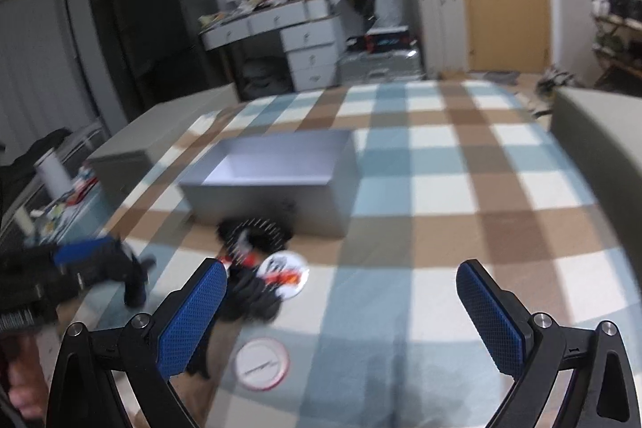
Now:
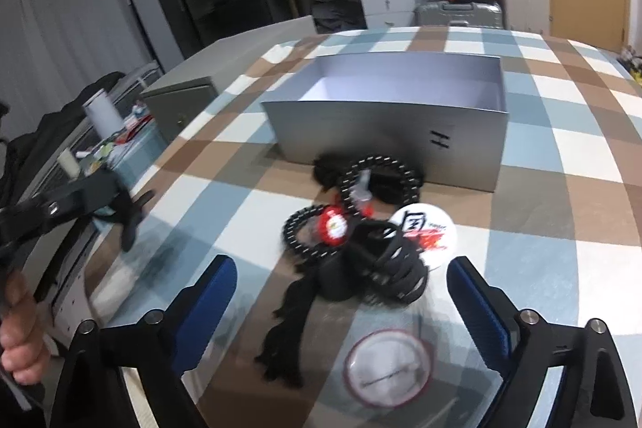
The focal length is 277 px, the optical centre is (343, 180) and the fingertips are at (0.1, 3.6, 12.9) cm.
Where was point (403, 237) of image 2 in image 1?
[261, 278]
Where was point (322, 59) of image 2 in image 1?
[226, 140]
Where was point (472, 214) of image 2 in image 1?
[324, 256]
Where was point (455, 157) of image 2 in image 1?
[307, 217]
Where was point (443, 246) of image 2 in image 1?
[296, 282]
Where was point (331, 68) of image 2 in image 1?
[233, 148]
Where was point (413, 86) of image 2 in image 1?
[288, 162]
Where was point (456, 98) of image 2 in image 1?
[315, 170]
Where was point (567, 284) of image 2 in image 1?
[396, 305]
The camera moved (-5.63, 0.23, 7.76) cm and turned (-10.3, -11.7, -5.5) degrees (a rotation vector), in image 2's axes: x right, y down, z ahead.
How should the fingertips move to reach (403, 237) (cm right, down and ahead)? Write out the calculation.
In image 1: (261, 278)
Lens distortion: too large to triangulate
Depth by eye ~ 12.0 cm
Right of the camera ~ 2.7 cm
Down from the camera ~ 2.6 cm
From the fingertips = (right, down, depth) - fingertips = (2.7, 2.6, 12.0) - (0.1, 3.6, 12.9) = (2.6, -1.0, -0.9) cm
Between the fingers? maybe
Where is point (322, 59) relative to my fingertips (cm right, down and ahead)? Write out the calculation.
In image 1: (226, 140)
Lens distortion: too large to triangulate
Depth by eye ~ 26.5 cm
Right of the camera ~ -2.2 cm
Down from the camera ~ -12.5 cm
From the fingertips = (right, down, depth) - fingertips = (-2.2, -12.5, 26.5) - (0.1, 3.6, 12.9) = (-2.3, -16.1, 13.6) cm
Between the fingers? no
